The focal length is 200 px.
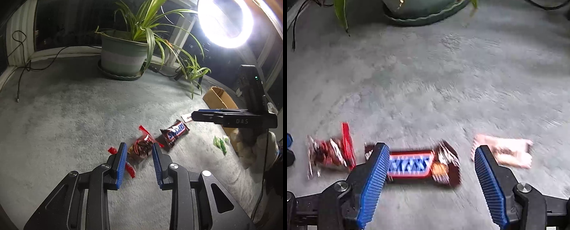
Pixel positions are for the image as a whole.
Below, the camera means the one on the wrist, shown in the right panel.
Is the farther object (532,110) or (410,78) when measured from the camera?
(410,78)

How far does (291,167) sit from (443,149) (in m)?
0.219

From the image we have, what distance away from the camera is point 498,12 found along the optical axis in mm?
220

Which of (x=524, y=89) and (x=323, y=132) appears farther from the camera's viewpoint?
(x=323, y=132)

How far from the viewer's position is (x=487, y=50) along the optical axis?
0.202 metres

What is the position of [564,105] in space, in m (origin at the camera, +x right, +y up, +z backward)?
(0.125, 0.007, -0.153)

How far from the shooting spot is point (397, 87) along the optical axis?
0.221 meters

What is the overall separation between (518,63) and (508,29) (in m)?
0.052

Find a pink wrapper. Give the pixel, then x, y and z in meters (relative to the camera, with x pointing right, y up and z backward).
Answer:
(505, 152), at (0.065, -0.032, -0.156)

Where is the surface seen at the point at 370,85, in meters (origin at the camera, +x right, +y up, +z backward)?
(-0.071, 0.035, -0.235)

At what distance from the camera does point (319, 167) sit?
21.0 cm

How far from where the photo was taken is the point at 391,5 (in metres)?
0.246

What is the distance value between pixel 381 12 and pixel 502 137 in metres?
0.279

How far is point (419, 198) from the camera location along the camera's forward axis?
0.164 m

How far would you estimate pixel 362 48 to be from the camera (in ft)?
0.895

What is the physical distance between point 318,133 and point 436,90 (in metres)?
0.164

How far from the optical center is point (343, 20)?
15.0 cm

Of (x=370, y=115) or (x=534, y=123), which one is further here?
(x=370, y=115)

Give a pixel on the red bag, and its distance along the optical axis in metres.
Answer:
(330,152), 0.180 metres
